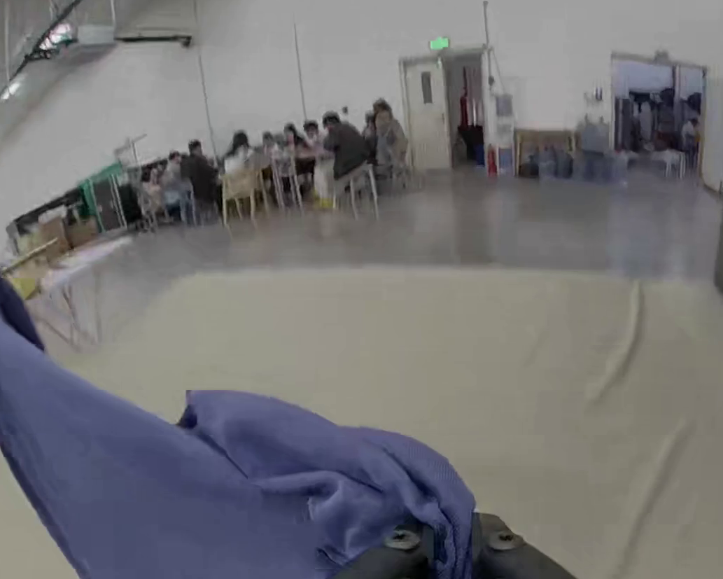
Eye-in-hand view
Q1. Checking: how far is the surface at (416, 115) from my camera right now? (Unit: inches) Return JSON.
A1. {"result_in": 257.6}

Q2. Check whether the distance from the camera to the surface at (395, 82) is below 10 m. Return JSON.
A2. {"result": true}

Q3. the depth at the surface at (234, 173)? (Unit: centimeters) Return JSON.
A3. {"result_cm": 510.2}

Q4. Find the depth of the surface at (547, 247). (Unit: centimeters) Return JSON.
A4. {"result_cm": 281.9}

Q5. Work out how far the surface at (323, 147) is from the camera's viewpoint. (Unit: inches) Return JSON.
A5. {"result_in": 186.7}

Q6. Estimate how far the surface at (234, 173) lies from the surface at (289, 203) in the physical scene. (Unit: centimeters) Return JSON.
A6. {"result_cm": 99.5}

